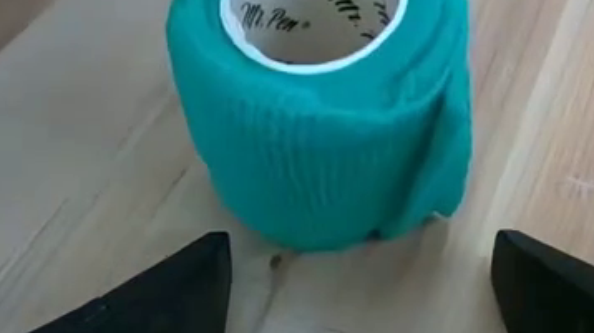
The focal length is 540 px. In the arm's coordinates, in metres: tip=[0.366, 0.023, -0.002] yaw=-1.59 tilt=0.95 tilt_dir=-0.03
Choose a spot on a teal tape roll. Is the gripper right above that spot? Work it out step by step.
Teal tape roll: at (322, 75)
Where the gripper would land: (366, 256)
Error right in the picture ≈ -0.010 m
Error up in the picture ≈ 0.004 m
Picture right, in the arm's axes = (cos(yaw), sin(yaw)) = (cos(-1.59), sin(-1.59)) = (-0.019, -1.000)
Picture up, in the arm's axes = (-sin(yaw), cos(yaw)) = (1.000, -0.019)
Move = error right × picture right + error up × picture up = -0.010 × (-0.019, -1.000) + 0.004 × (1.000, -0.019) = (0.004, 0.010) m
Goal = tip + move = (0.366, 0.023) + (0.004, 0.010) = (0.370, 0.033) m
Length of the move = √(0.004² + 0.010²) = 0.011 m
Lined up (within 0.02 m)? 0.011 < 0.02, so yes
